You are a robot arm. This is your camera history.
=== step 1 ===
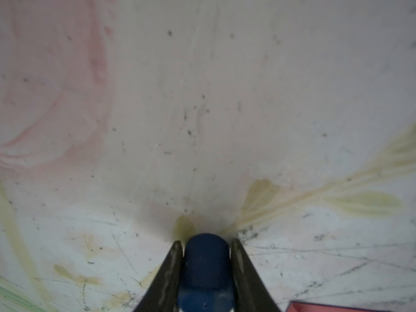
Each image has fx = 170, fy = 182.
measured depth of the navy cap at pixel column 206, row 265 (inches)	3.2
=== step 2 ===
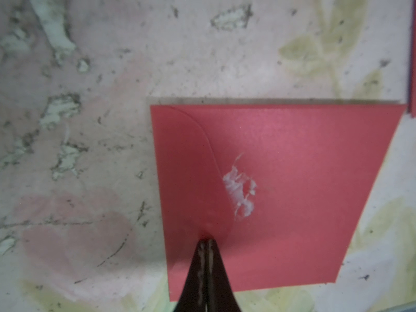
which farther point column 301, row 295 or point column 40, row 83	point column 301, row 295
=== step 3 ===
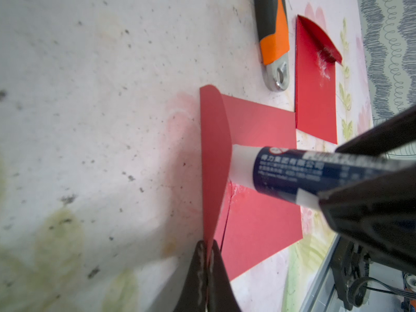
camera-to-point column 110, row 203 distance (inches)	2.8
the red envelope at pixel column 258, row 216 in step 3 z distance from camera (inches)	5.1
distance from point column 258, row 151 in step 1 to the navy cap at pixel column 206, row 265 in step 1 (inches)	2.1
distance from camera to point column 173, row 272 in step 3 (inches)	3.5
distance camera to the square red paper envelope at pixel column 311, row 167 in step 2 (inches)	3.3
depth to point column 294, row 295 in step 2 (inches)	4.8
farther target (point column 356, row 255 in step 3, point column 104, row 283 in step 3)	point column 356, row 255 in step 3
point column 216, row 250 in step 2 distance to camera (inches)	3.4
